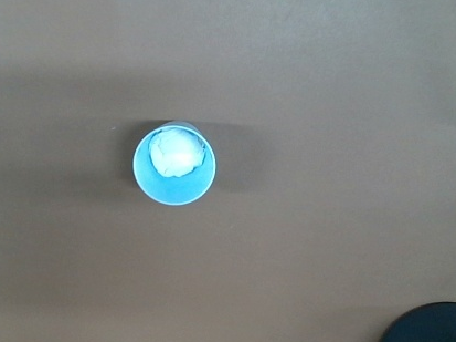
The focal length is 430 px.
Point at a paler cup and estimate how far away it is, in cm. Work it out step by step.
Pixel: (175, 163)
Endpoints: (149, 133), (199, 196)
Size in pixels = √((199 − 149)² + (196 − 133)²) = 80 px
Actual size ≈ 8.6 cm
Distance from the camera = focal length × actual size / size in pixels = 430 × 8.6 / 80 = 46.2 cm
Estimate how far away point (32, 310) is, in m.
0.558
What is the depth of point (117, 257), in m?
0.524
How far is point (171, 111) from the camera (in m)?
0.457
